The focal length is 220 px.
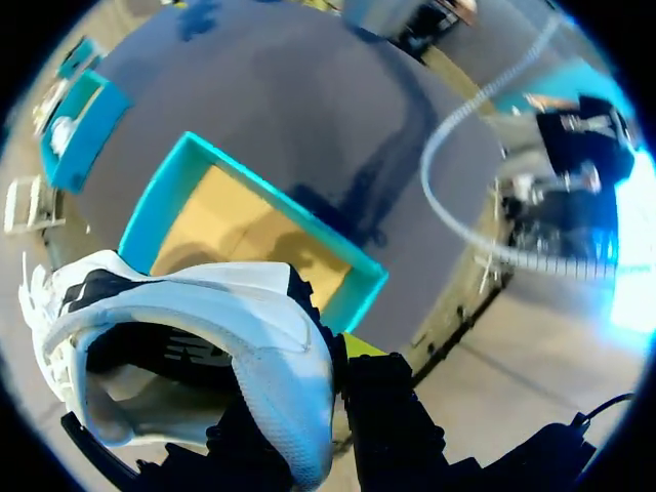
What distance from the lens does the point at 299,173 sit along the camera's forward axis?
0.407 m

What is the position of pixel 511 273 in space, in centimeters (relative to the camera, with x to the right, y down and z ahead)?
(149.5, 17.7, 126.3)

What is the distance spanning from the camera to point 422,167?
454 mm

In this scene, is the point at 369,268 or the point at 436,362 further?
the point at 436,362

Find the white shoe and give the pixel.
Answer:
(206, 328)

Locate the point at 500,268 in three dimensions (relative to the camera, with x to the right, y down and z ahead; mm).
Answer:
(1429, 139, 1351)

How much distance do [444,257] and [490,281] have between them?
1.535 meters

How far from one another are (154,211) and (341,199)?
0.355m

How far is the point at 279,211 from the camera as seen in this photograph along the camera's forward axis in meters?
0.398

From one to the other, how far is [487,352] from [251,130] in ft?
5.498

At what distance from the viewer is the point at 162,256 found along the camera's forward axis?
1.172ft

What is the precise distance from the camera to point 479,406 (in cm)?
74.2

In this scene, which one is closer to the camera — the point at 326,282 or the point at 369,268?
the point at 369,268

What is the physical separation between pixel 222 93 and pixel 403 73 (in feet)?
1.606

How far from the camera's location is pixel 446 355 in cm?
130.9

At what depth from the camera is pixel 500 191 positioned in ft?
4.659

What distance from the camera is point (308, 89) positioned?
398 millimetres

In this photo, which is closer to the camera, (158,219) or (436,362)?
(158,219)
